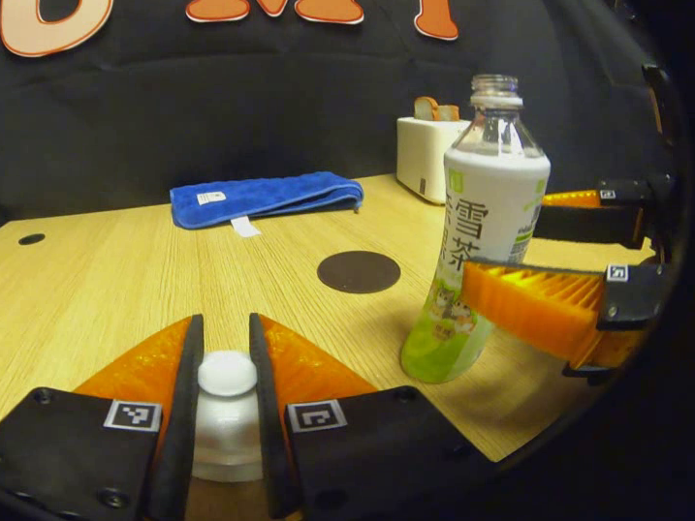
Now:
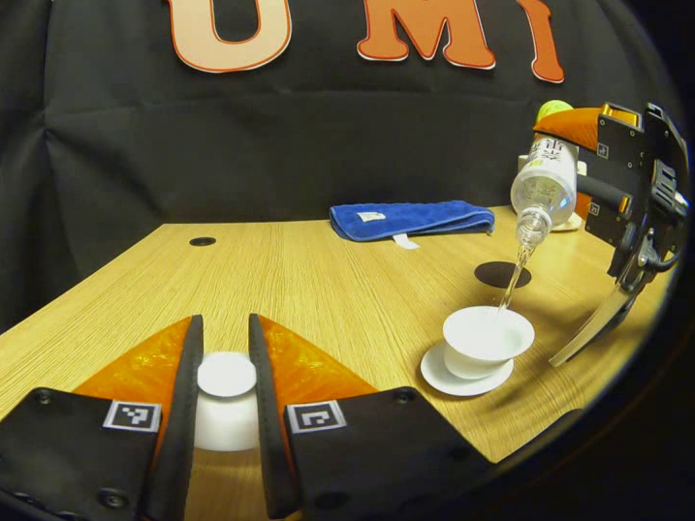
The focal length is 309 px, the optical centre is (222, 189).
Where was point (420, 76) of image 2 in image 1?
[265, 37]
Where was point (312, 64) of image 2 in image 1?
[137, 34]
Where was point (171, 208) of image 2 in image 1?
[11, 205]
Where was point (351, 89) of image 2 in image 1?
[178, 57]
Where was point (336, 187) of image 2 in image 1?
[179, 166]
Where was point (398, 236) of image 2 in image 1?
[238, 220]
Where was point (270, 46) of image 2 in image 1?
[90, 21]
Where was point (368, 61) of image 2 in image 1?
[199, 23]
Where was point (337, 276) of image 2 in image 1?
[142, 275]
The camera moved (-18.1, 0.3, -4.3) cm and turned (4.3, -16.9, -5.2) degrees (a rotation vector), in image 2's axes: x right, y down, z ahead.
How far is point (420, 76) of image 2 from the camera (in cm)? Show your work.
Same point in image 1: (265, 37)
Lens distortion: too large to triangulate
Depth ≈ 56.1 cm
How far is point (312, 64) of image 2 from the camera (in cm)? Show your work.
Same point in image 1: (137, 34)
Lens distortion: too large to triangulate
Depth ≈ 61.6 cm
